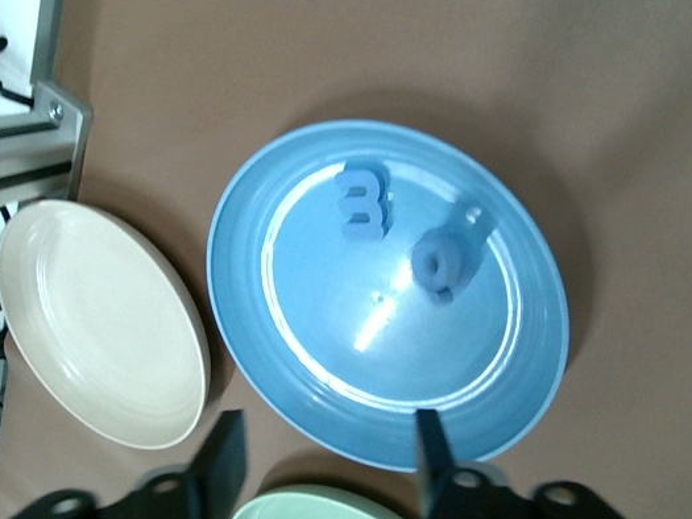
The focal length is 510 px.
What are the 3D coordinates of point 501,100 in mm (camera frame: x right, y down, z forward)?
(69, -71, 223)

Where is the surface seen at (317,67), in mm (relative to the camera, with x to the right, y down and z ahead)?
(-14, -96, 252)

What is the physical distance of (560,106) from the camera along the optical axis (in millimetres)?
214

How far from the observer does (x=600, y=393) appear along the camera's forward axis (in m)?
0.255

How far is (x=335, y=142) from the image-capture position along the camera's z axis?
0.246 meters

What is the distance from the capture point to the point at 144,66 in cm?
29.5

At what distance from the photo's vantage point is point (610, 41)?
0.648 ft

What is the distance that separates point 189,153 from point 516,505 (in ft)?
0.856

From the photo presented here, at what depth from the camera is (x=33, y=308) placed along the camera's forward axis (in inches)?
16.10

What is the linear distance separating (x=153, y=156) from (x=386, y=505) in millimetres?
276

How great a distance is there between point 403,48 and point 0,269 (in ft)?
1.113

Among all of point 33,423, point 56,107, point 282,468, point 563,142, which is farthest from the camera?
point 33,423

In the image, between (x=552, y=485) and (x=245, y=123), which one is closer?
(x=552, y=485)

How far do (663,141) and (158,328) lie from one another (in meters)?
0.330

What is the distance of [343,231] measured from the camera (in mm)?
272

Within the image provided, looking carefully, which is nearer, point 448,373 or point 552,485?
point 552,485

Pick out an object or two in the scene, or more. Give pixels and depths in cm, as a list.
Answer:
- blue plate (518, 364): 25.2 cm
- empty cream plate (98, 324): 40.0 cm

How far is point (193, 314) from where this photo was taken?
13.10 inches
